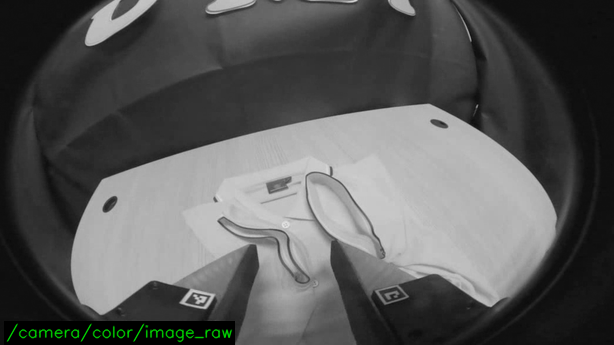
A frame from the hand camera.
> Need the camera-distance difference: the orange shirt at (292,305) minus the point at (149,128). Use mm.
-216 millimetres
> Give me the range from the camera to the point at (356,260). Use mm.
118 millimetres
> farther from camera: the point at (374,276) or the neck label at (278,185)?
The neck label at (278,185)
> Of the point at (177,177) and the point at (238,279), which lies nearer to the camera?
The point at (238,279)
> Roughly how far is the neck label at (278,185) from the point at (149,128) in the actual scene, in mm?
402 millimetres
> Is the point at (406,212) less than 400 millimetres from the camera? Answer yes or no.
Yes
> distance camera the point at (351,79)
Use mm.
439 millimetres
